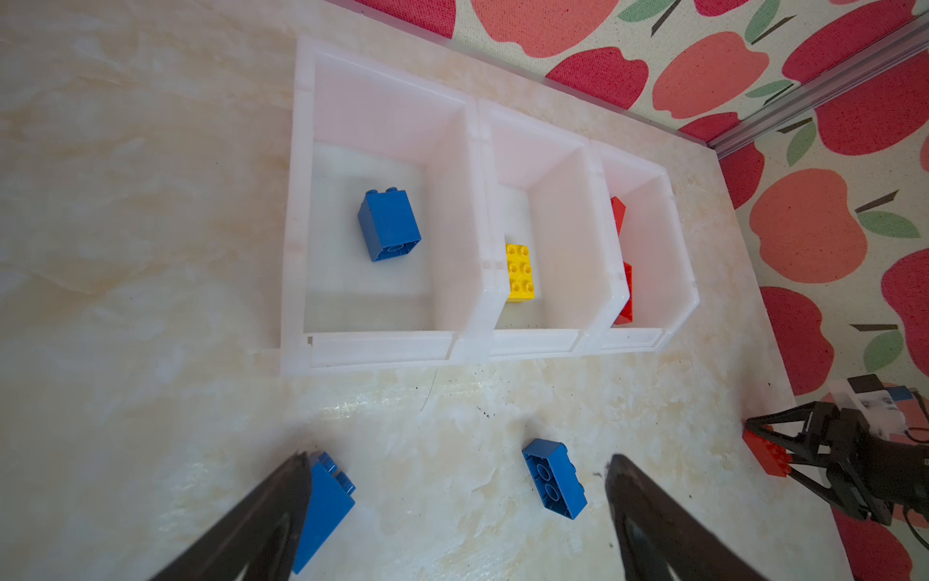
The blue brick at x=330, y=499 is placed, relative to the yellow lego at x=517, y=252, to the left in this shot.
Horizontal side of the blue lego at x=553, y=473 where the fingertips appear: left
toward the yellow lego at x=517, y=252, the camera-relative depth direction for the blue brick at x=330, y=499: farther
